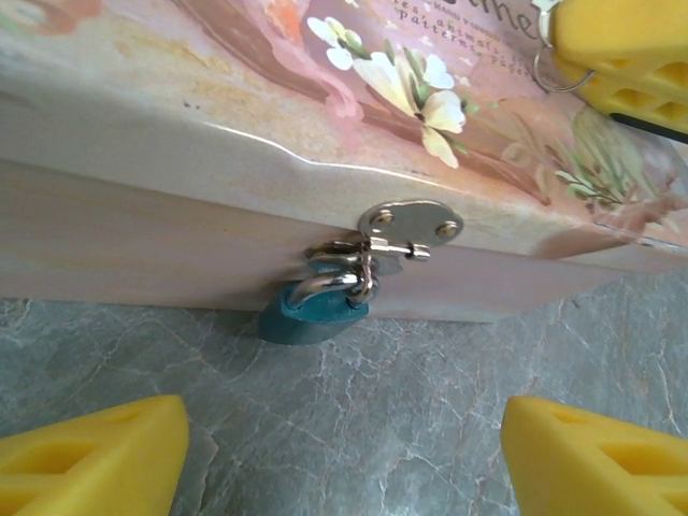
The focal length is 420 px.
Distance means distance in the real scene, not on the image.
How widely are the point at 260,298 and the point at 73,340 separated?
0.164 feet

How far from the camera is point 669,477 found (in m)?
0.060

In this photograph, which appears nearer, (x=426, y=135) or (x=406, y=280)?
(x=426, y=135)

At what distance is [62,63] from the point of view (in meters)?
0.047

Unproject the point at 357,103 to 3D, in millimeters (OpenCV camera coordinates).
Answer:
(3, -26, 71)

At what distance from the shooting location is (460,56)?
0.322ft

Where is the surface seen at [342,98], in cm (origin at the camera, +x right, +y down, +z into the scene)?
(0.1, -2.7, 7.0)

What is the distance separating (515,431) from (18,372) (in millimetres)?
116

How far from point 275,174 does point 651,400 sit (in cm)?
27.6

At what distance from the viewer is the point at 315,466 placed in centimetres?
12.9

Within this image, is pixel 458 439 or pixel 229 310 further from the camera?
pixel 458 439

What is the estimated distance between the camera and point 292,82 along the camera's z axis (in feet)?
0.214

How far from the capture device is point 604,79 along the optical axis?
0.116 m

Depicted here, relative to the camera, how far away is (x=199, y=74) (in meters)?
0.056

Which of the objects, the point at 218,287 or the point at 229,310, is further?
the point at 229,310

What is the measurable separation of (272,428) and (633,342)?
23.7cm

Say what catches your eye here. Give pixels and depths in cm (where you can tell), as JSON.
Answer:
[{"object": "tin", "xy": [161, 248], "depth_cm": 8.7}, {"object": "small wire ring", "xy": [560, 76]}, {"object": "teal padlock", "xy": [312, 314], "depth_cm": 10.5}, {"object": "silver hasp", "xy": [414, 224], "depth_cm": 8.0}]

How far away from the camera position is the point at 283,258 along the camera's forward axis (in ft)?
0.315
